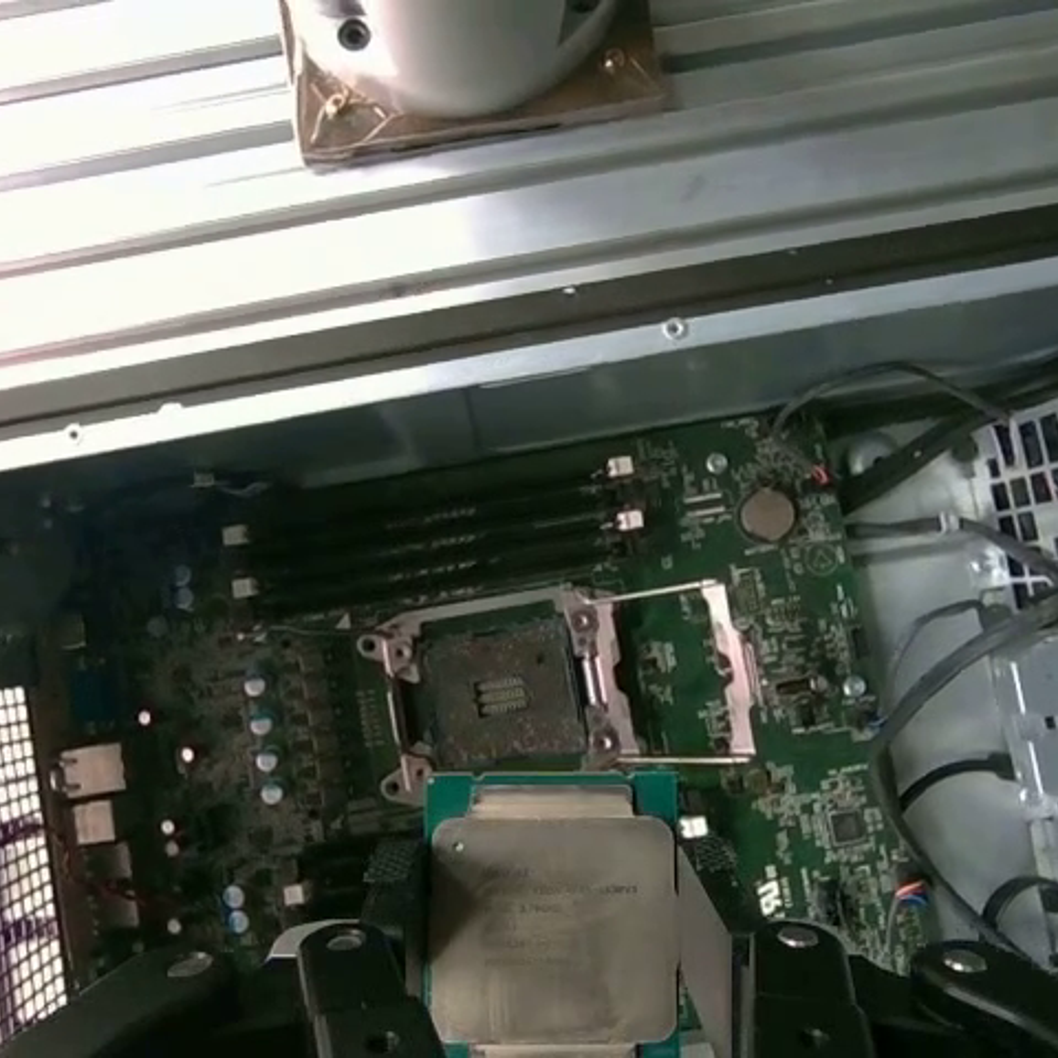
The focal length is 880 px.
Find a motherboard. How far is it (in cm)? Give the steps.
Position in the image: (627, 605)
Edges: (126, 764), (873, 687)
Size in the image = sqrt((873 - 126)^2 + (764 - 687)^2) = 751 px
Physical size ≈ 28.4 cm
Depth = focal length * physical size / size in the image = 880 * 28.4 / 751 = 33.3 cm
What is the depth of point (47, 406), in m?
0.198
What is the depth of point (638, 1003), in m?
0.153
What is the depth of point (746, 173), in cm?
36.9
